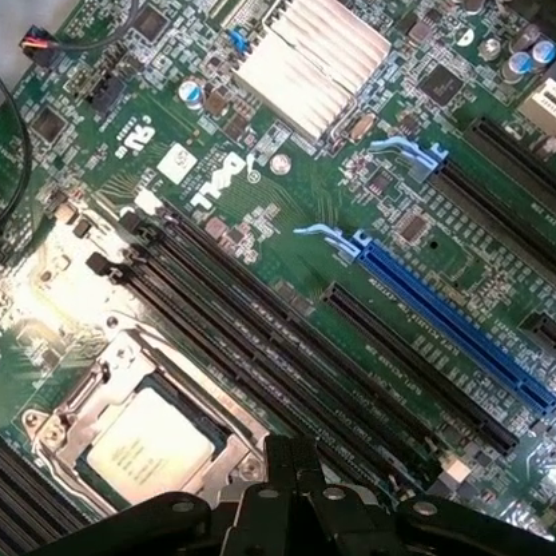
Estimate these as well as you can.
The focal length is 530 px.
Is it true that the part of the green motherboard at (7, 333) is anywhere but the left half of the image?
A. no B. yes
A.

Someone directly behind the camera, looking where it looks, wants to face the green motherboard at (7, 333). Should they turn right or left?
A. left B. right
A.

